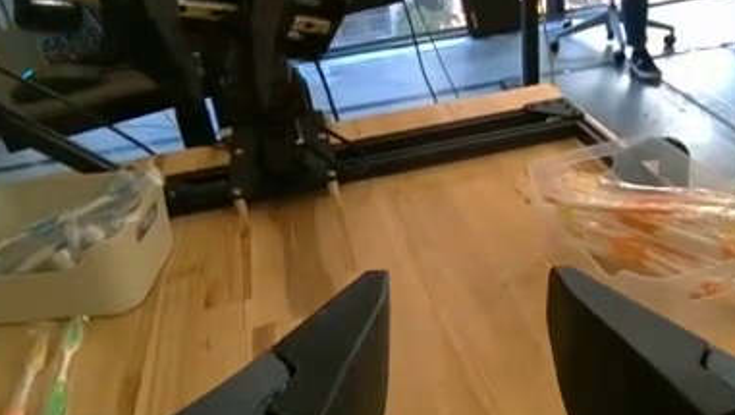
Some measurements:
At what distance from the camera does pixel (x=595, y=168) appear, in centimeters? Roughly is fine.
59 cm

Pixel (x=595, y=168) to pixel (x=41, y=398), how far, in centimeters? Roughly is fine.
51 cm

Along the viewing direction, how far away is pixel (x=272, y=305), in centimeters? Roughly is fine.
57 cm

Is it the case that pixel (x=674, y=99) lies farther from the camera than pixel (x=24, y=68)?
yep

Which is nearer to us in this shot, pixel (x=585, y=309) or pixel (x=41, y=398)?
pixel (x=585, y=309)

Pixel (x=552, y=165) closer than 40 cm to the lens?
nope

Next, the distance between pixel (x=272, y=305) and pixel (x=24, y=68). Answer in centimeters. Roughly is fine.
70 cm

How far is pixel (x=585, y=309) away from pixel (x=552, y=165), in centimeters? Roughly is fine.
51 cm

